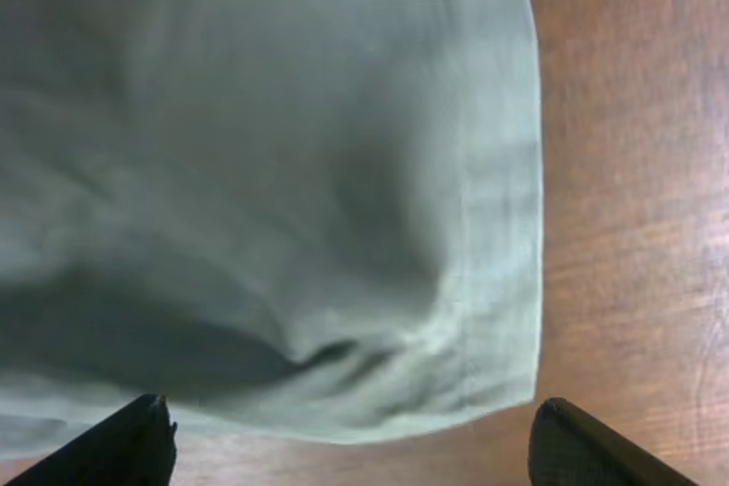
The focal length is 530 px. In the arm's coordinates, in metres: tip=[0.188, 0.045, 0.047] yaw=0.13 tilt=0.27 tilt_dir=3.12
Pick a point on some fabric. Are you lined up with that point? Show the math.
Fabric: at (186, 174)
Spot straight below the gripper: (402, 291)
Error right in the picture ≈ -0.061 m
Error up in the picture ≈ 0.026 m
Picture right, in the arm's axes = (cos(yaw), sin(yaw)) = (cos(0.13), sin(0.13)) = (0.992, 0.130)
Picture up, in the arm's axes = (-sin(yaw), cos(yaw)) = (-0.130, 0.992)
Move = error right × picture right + error up × picture up = -0.061 × (0.992, 0.130) + 0.026 × (-0.130, 0.992) = (-0.064, 0.018) m
Target = tip + move = (0.188, 0.045) + (-0.064, 0.018) = (0.124, 0.063) m
Distance to move = √((-0.064)² + 0.018²) = 0.066 m
Lined up (within 0.02 m)? 0.066 ≥ 0.02, so no
